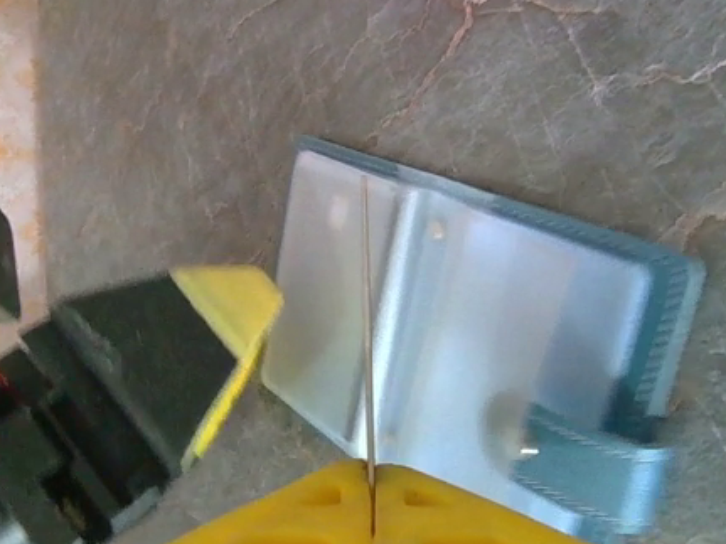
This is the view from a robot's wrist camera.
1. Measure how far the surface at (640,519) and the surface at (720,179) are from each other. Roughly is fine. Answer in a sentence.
distance from the surface at (640,519) to the surface at (720,179) is roughly 8 centimetres
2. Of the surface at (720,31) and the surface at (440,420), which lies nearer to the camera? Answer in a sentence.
Measured from the camera, the closer of the surface at (720,31) and the surface at (440,420) is the surface at (720,31).
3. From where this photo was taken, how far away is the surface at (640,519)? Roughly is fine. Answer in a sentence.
In this image, the depth of the surface at (640,519) is roughly 15 centimetres.
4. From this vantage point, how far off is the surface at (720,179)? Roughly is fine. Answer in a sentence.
The distance between the lens and the surface at (720,179) is 14 centimetres.
